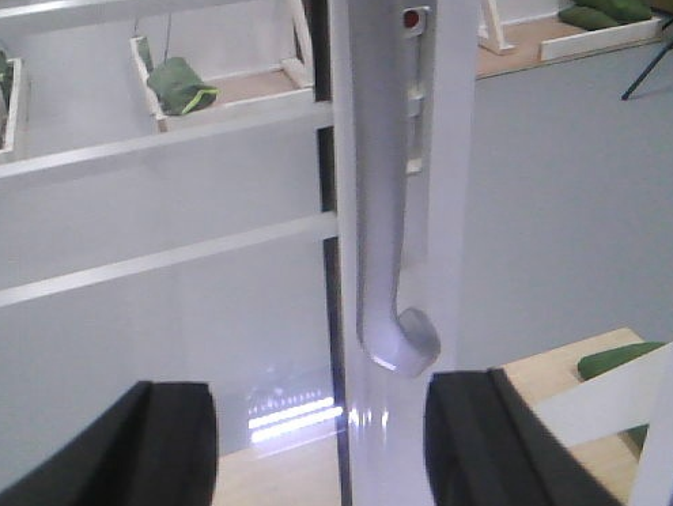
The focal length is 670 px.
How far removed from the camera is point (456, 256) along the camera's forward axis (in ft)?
1.337

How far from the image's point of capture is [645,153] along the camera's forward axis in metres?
2.236

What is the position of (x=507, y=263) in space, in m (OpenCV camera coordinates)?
(0.461, 0.027, 1.844)

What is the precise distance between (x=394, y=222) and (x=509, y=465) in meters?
0.283

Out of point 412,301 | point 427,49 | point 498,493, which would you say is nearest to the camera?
point 498,493

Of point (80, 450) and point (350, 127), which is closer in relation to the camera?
point (80, 450)

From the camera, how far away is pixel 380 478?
52.0 cm

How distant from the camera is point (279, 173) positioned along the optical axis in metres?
0.364

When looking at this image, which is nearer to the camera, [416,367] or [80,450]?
[80,450]

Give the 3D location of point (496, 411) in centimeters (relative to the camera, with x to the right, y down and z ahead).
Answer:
(2.3, 2.3, 9.9)

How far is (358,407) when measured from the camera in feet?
1.545

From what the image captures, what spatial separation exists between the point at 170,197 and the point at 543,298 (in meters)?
1.485

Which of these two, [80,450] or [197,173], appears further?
[197,173]

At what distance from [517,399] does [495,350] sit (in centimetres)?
152.4

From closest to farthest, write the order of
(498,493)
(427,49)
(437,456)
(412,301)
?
(498,493)
(437,456)
(427,49)
(412,301)

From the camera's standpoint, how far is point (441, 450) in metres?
0.101

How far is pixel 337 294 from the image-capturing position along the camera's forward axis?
41.6cm

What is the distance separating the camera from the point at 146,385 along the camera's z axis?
0.367 feet

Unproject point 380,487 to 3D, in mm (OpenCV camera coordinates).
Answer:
(33, 181, 526)

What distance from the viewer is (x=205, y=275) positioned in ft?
1.253

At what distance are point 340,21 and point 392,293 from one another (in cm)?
15.3

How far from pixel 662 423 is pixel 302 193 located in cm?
53.2

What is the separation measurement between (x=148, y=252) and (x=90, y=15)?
124 millimetres
